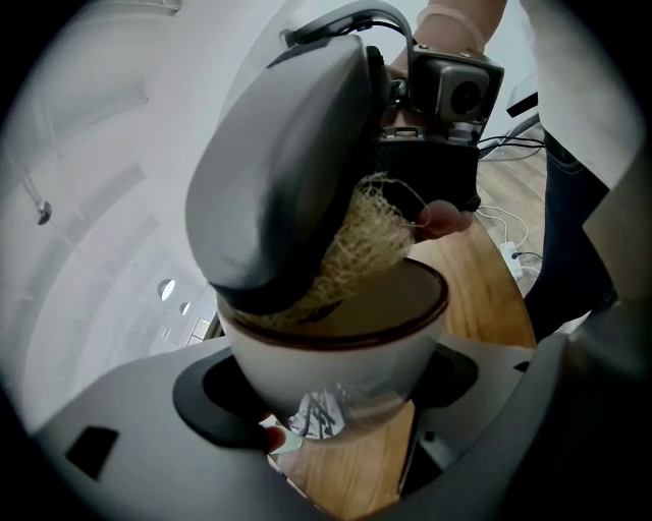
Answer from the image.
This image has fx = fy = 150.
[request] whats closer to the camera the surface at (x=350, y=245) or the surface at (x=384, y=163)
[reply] The surface at (x=350, y=245)
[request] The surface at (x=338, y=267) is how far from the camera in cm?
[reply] 5.4 cm
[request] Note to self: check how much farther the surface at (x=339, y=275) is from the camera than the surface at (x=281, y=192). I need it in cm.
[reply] 2.0 cm
